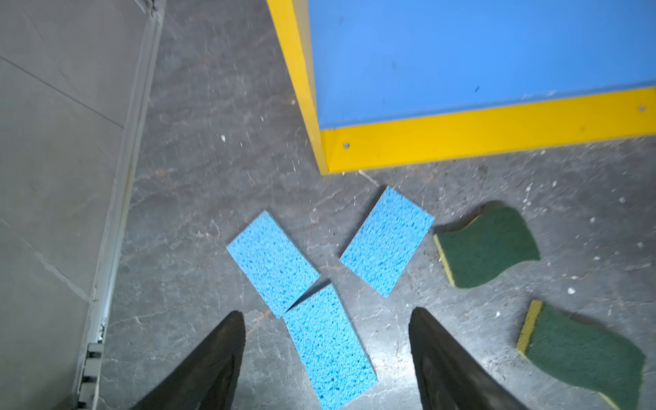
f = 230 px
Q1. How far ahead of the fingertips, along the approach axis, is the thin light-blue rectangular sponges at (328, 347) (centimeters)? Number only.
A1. 11.6

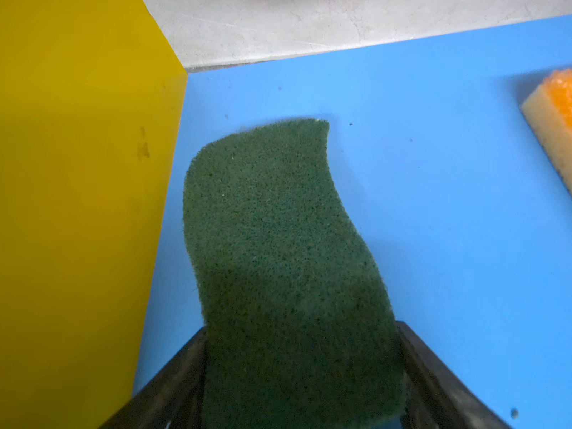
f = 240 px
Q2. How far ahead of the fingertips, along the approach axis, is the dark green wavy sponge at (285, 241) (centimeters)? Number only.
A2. 1.7

